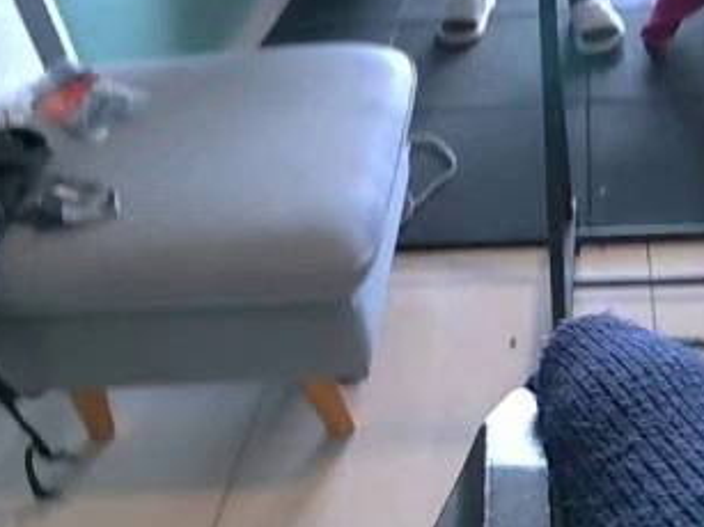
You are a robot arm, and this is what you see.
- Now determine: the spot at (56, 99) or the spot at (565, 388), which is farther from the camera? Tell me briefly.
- The spot at (56, 99) is further away.
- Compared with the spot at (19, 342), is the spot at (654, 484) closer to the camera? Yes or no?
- Yes
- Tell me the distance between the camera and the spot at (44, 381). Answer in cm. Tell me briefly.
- Close to 110.3 cm.
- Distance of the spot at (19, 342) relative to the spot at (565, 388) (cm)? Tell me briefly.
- Just about 103.9 cm.
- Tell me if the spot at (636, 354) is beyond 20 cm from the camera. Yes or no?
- No
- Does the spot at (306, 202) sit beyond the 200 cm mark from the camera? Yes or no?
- No
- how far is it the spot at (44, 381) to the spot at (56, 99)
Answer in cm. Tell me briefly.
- It comes to 37.5 cm.
